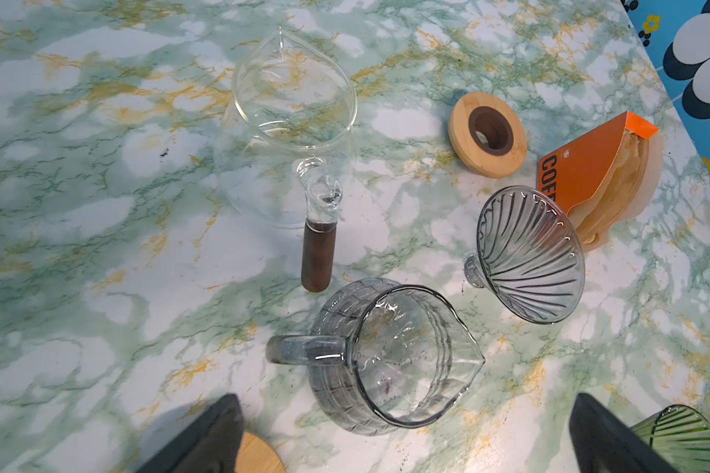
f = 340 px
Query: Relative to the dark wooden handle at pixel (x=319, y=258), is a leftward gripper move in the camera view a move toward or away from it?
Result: toward
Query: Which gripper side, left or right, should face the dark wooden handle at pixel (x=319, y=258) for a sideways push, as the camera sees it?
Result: left
